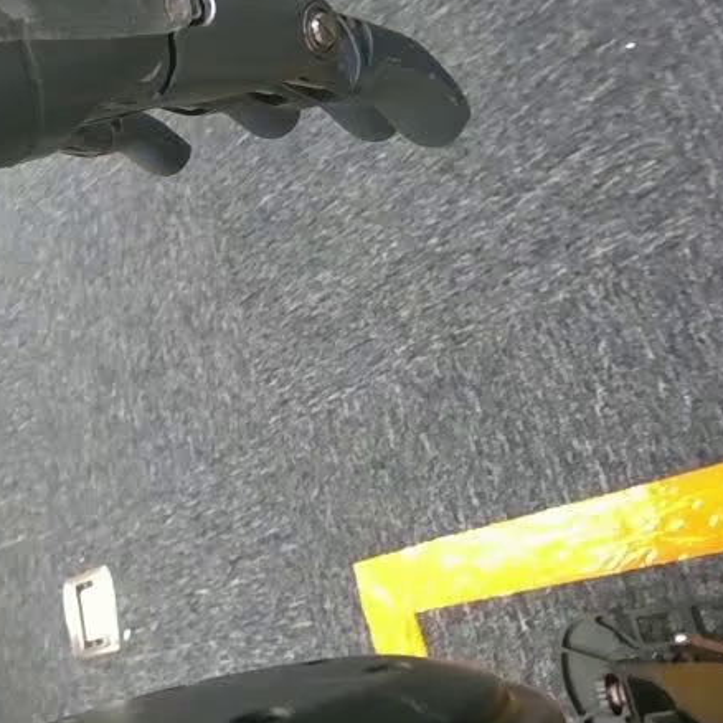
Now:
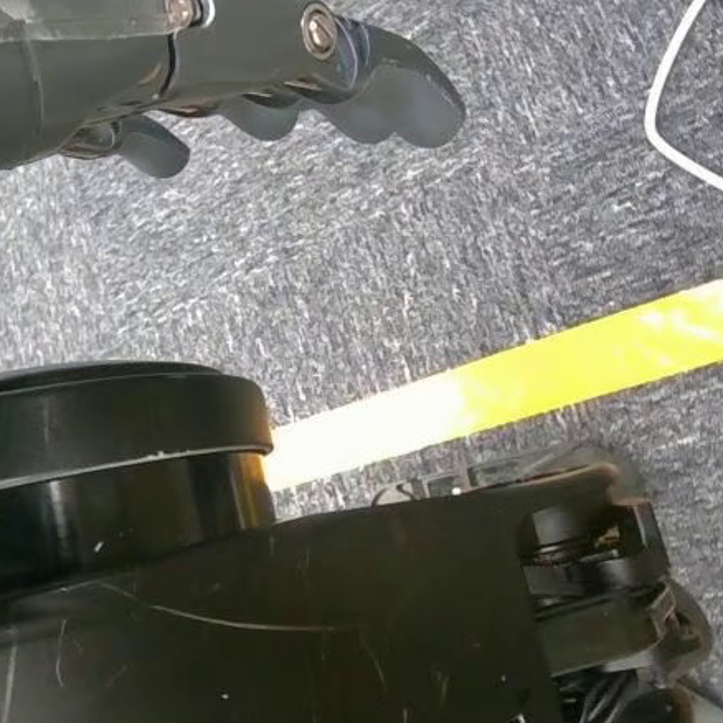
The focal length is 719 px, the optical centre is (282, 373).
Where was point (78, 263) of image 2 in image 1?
[229, 348]
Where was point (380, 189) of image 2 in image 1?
[563, 268]
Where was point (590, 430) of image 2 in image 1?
out of view
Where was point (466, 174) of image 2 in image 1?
[670, 249]
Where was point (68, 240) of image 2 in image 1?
[219, 324]
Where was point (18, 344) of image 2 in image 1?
[169, 429]
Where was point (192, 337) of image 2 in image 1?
[349, 429]
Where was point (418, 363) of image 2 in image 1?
[617, 470]
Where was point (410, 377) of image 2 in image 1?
[607, 485]
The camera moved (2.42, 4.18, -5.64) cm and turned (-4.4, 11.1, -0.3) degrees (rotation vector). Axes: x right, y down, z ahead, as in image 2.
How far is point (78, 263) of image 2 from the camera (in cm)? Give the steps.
Same point in image 1: (229, 348)
Lens distortion: small
Without the rotation = (229, 348) rotated by (4.4, -11.1, 0.3) degrees = (85, 290)
Parallax in y = 290 - 263 = 27 px
Pixels from centre = 290 - 373 = -83 px
Depth = (focal length * move down - pixels from centre * move ahead) / parallax = (719 * 4.18 - (-83) * (-5.64)) / 27 = (3005.42 - 468.12) / 27 = 2537.3 / 27 = 94.0 cm
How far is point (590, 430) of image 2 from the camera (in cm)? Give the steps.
Same point in image 1: out of view, so can't triangulate
Depth ~ 58.0 cm
